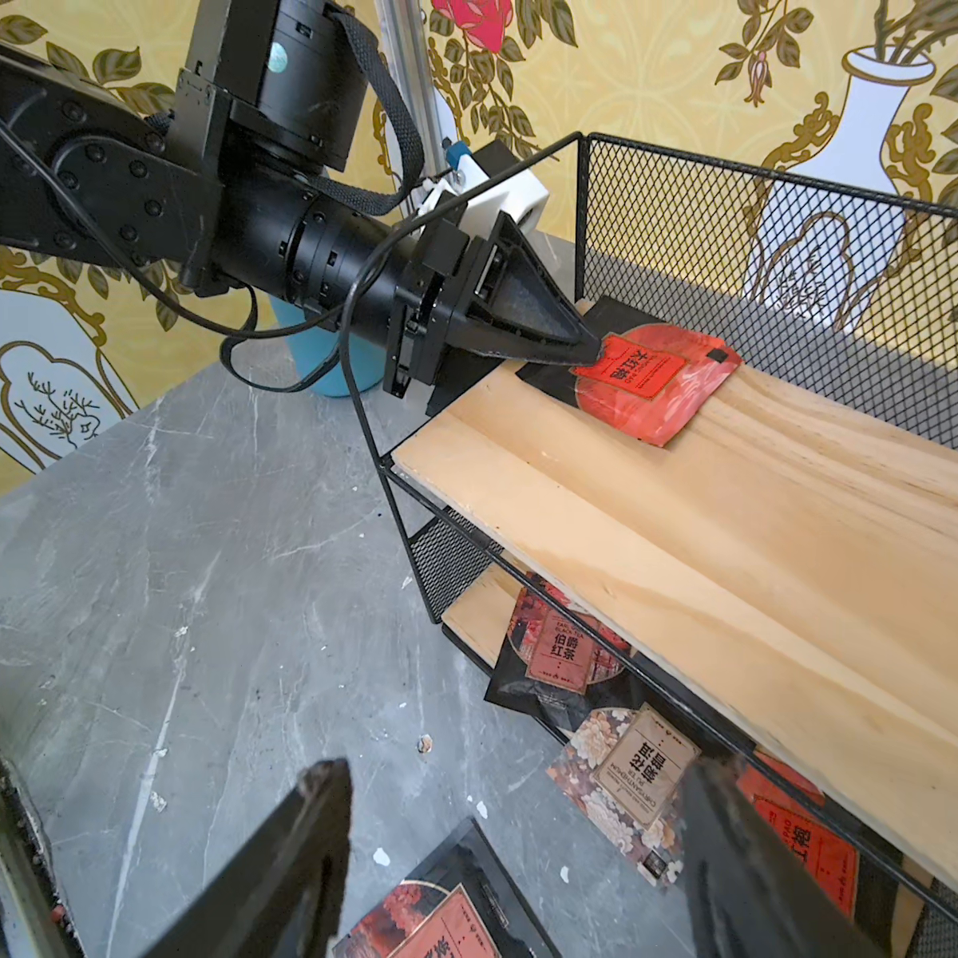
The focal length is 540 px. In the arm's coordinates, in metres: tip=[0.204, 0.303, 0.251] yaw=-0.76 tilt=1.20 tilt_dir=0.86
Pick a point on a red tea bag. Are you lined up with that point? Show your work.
Red tea bag: pixel (650, 385)
Going straight down, the gripper lands at: (559, 932)
Error right in the picture ≈ 0.061 m
Error up in the picture ≈ 0.182 m
Picture right, in the arm's axes = (cos(yaw), sin(yaw)) = (cos(-0.76), sin(-0.76)) = (0.725, -0.689)
Picture up, in the arm's axes = (-sin(yaw), cos(yaw)) = (0.689, 0.725)
Move = error right × picture right + error up × picture up = 0.061 × (0.725, -0.689) + 0.182 × (0.689, 0.725) = (0.170, 0.090) m
New position = tip + move = (0.204, 0.303) + (0.170, 0.090) = (0.374, 0.393) m
Length of the move = √(0.170² + 0.090²) = 0.192 m
Lined up (within 0.02 m)? 0.192 ≥ 0.02, so no
